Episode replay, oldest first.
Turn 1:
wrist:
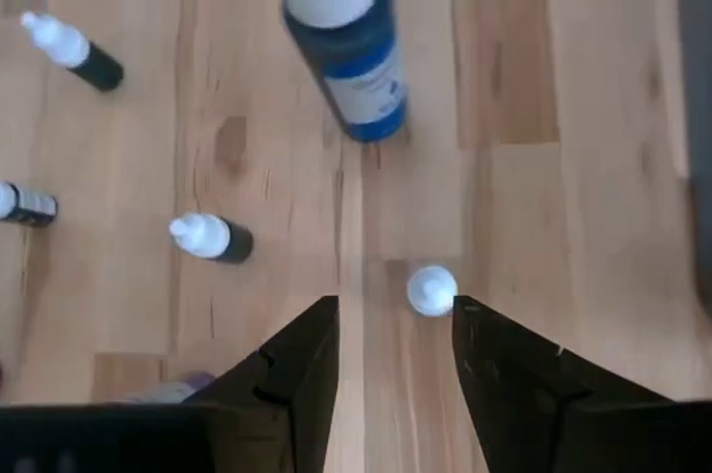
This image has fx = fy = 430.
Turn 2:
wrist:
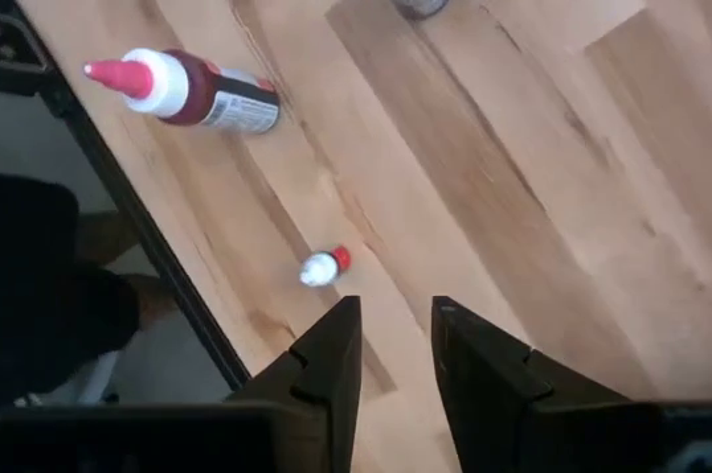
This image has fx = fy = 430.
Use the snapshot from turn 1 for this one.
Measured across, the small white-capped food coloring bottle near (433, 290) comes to 1.8 centimeters.
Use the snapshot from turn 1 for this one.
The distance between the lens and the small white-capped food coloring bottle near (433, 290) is 14.8 centimeters.
